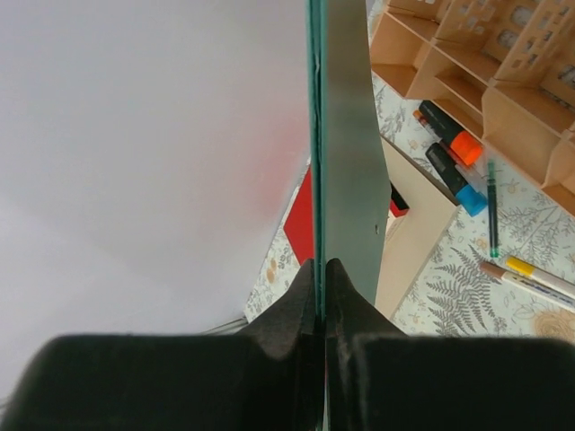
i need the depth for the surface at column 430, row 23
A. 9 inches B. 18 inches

B. 18 inches

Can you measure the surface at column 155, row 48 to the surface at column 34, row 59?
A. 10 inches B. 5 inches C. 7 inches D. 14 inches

B. 5 inches

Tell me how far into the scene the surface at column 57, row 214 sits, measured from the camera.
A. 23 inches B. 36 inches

A. 23 inches

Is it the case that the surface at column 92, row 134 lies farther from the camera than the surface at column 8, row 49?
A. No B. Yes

B. Yes

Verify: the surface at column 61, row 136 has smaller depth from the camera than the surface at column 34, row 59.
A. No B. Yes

A. No

